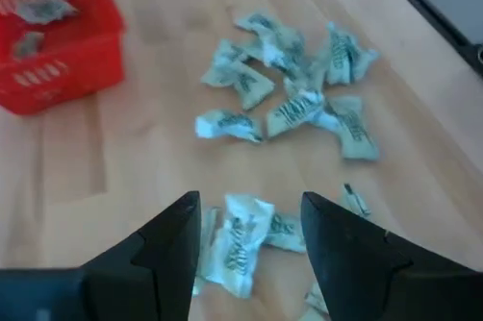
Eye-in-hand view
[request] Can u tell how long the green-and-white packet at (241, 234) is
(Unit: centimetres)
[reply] approximately 5.6 centimetres
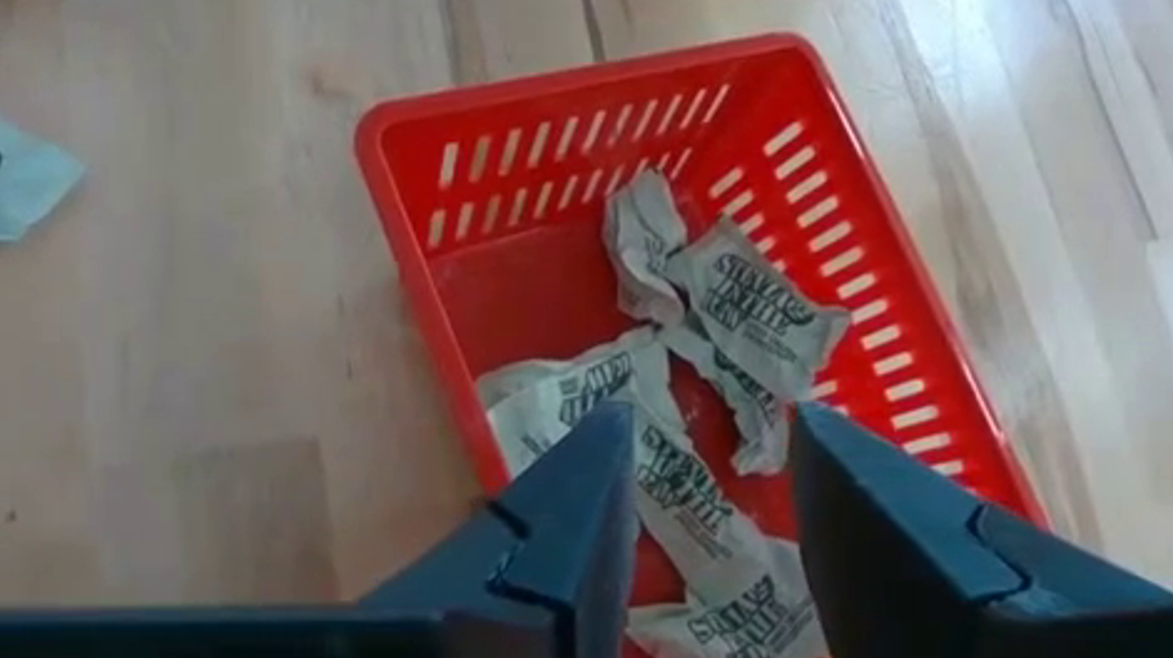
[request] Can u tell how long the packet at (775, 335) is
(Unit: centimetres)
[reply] approximately 4.7 centimetres
